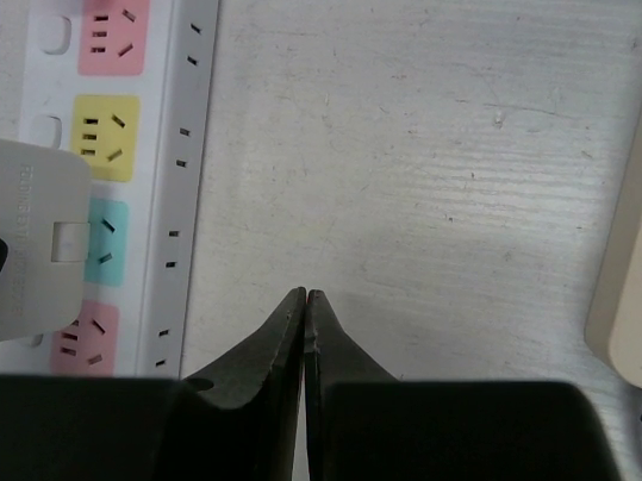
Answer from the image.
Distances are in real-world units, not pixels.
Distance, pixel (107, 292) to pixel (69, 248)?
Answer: About 26 mm.
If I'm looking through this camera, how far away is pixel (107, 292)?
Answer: About 189 mm.
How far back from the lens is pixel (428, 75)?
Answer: About 175 mm.
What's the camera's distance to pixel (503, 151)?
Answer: About 166 mm.
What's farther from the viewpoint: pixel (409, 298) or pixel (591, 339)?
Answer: Pixel (409, 298).
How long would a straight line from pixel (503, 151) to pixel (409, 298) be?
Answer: About 63 mm.
